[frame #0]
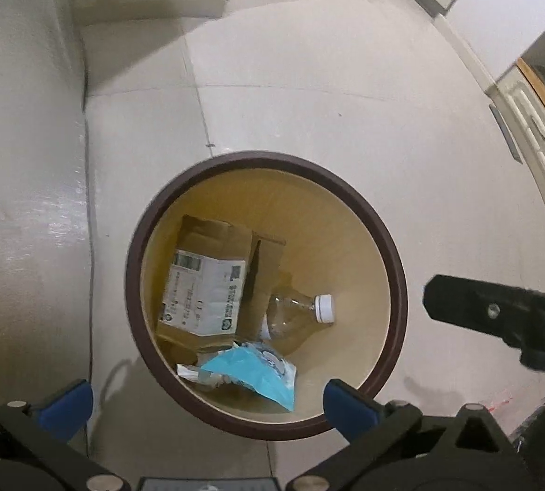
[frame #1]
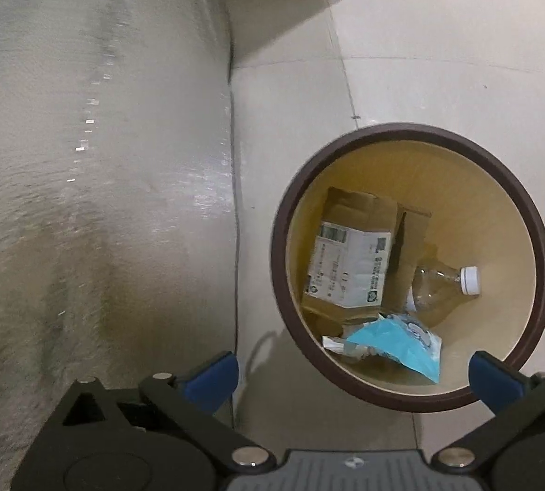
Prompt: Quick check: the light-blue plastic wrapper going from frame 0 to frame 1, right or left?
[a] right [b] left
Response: a

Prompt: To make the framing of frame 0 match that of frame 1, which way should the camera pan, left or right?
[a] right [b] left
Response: b

